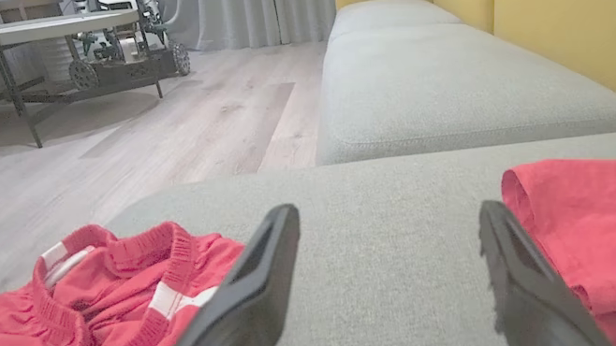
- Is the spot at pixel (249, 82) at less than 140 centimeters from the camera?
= Nope
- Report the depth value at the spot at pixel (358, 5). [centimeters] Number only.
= 262.6
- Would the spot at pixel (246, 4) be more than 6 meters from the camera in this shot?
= Nope
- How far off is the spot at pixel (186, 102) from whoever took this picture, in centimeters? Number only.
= 245.6
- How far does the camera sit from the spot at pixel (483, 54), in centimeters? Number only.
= 99.1
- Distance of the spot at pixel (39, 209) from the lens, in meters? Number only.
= 1.484
